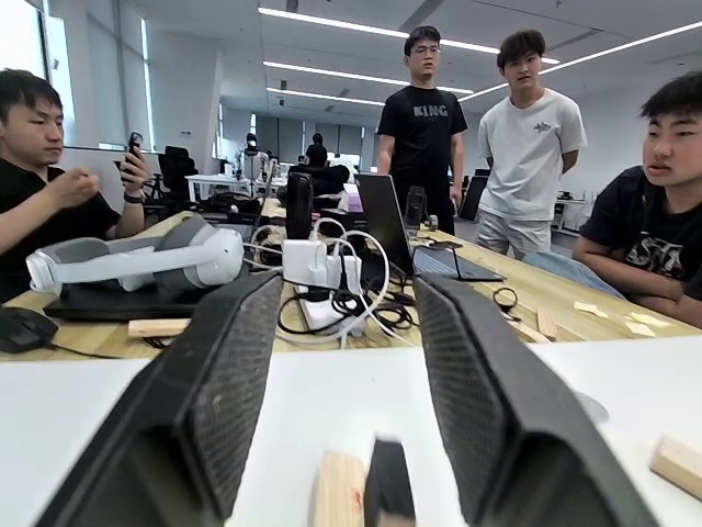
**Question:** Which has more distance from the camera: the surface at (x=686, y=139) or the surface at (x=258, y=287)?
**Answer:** The surface at (x=686, y=139).

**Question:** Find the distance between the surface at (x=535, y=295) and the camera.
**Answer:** 0.754 m.

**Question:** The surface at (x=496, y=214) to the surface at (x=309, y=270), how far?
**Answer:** 1.576 m.

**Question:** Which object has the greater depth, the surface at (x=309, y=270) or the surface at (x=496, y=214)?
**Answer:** The surface at (x=496, y=214).

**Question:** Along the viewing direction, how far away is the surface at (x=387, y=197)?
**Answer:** 0.790 m.

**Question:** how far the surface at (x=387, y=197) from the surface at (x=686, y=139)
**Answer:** 0.735 m.

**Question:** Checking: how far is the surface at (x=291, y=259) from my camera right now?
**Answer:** 0.578 m.

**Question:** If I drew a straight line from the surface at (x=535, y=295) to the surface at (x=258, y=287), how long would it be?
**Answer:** 0.807 m.

